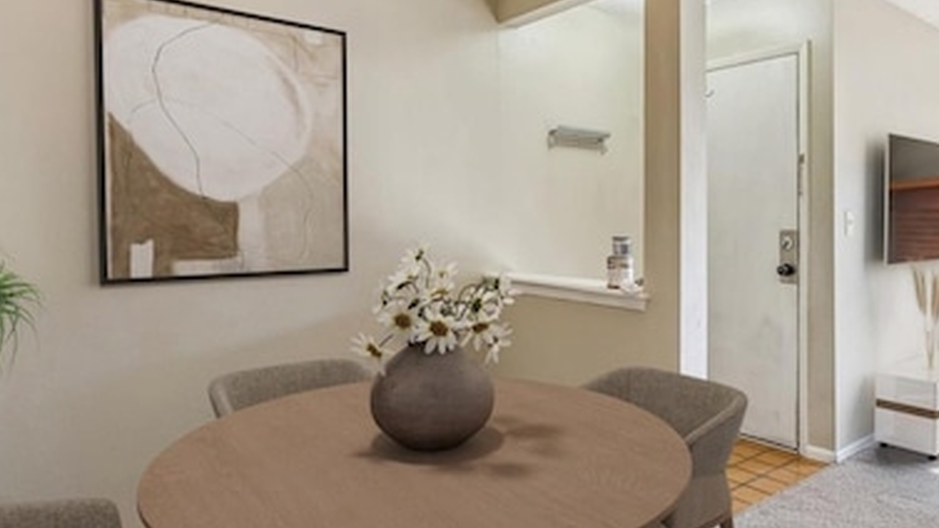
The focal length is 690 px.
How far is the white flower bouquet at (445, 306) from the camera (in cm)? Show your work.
Edges: (354, 341), (509, 341)
True span ≈ 33.4 cm
Span in the image = 509 − 354 = 155 px
Distance = focal length × true span / span in the image = 690 × 33.4 / 155 = 148.7 cm
